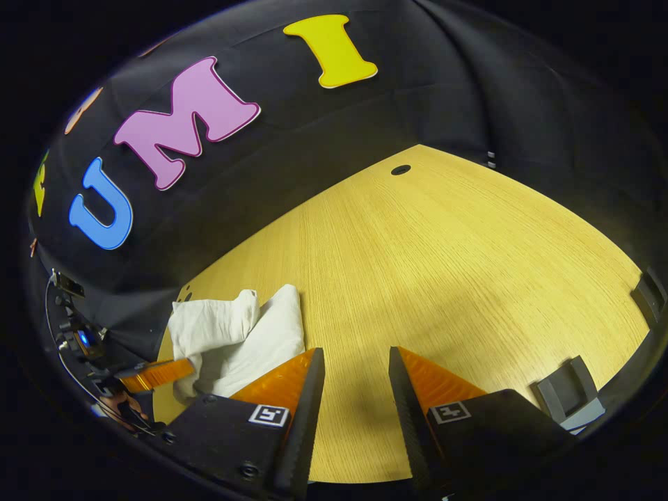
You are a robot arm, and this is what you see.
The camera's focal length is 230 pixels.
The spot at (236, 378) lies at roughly two hundred seventy-four millimetres from the camera.
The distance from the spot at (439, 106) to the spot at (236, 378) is nine hundred eight millimetres.
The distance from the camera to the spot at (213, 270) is seven hundred forty-two millimetres.
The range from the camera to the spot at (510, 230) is two hundred thirty-two millimetres.
